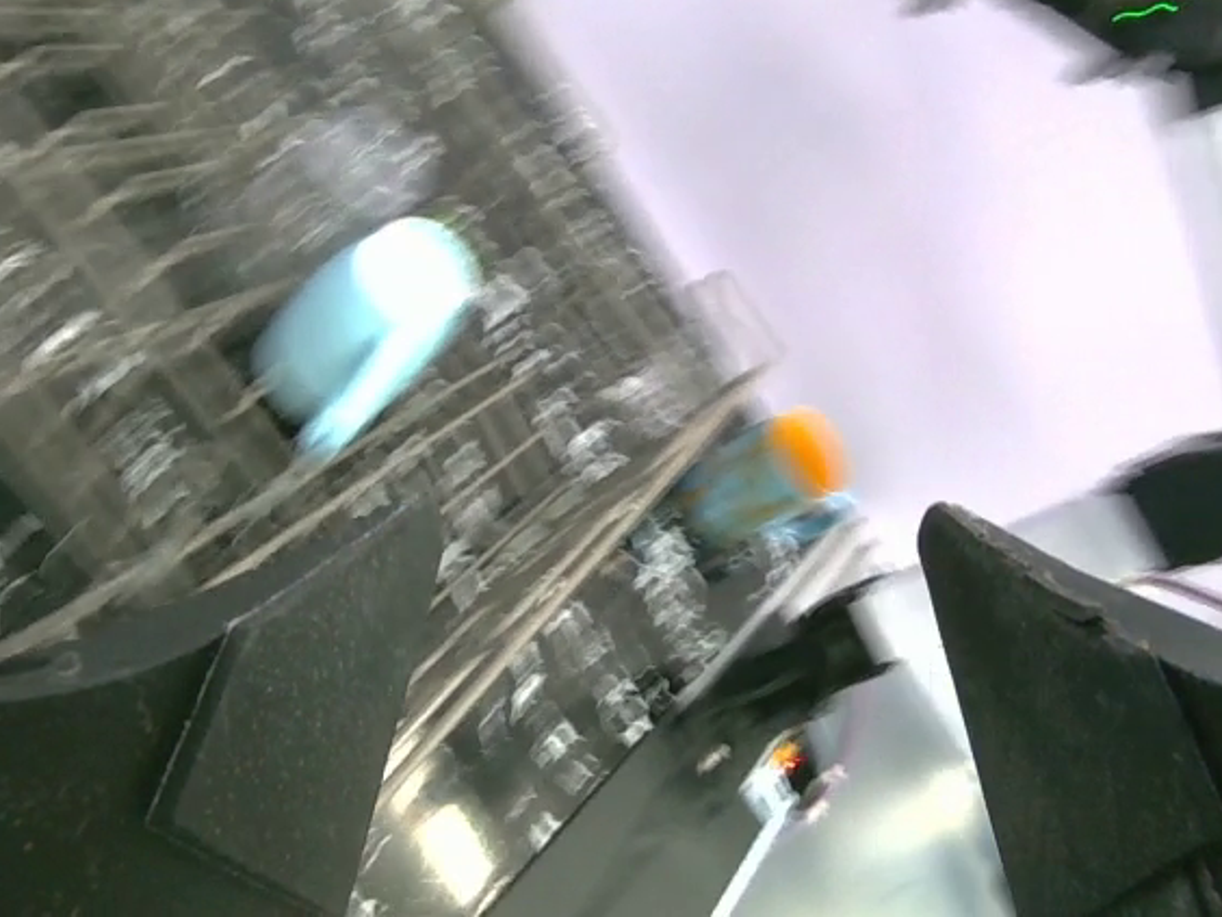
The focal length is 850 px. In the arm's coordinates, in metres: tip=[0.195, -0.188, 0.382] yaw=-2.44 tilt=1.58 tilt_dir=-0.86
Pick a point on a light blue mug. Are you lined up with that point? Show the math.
Light blue mug: pixel (367, 332)
Going straight down, the gripper lands at: (69, 867)
Gap right in the picture ≈ 0.008 m
Gap up in the picture ≈ 0.238 m
Picture right, in the arm's axes = (cos(yaw), sin(yaw)) = (cos(-2.44), sin(-2.44)) = (-0.764, -0.645)
Picture up, in the arm's axes = (-sin(yaw), cos(yaw)) = (0.645, -0.764)
Move = gap right * picture right + gap up * picture up = 0.008 * (-0.764, -0.645) + 0.238 * (0.645, -0.764) = (0.147, -0.187) m
New position = tip + move = (0.195, -0.188) + (0.147, -0.187) = (0.342, -0.375) m
Length of the move = sqrt(0.147^2 + (-0.187)^2) = 0.238 m
Lined up (within 0.02 m)? 0.238 >= 0.02, so no
